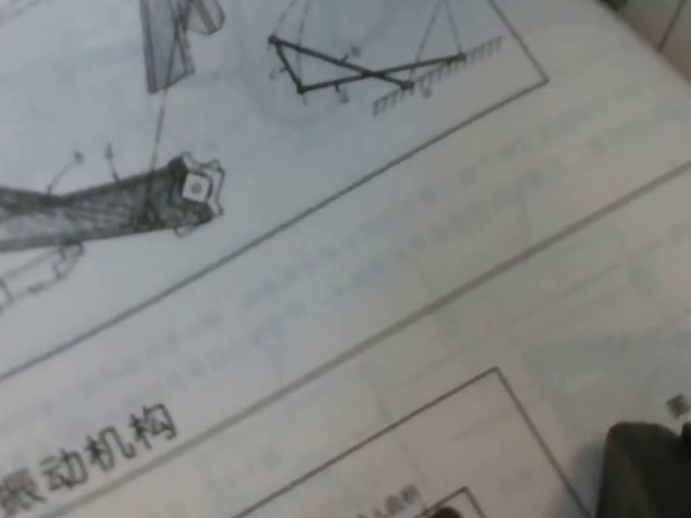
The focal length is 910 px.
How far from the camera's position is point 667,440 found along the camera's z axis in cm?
10.5

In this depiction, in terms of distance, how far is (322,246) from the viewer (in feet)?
0.59

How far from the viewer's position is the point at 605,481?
0.11 m

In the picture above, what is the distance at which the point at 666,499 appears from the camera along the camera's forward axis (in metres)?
0.09
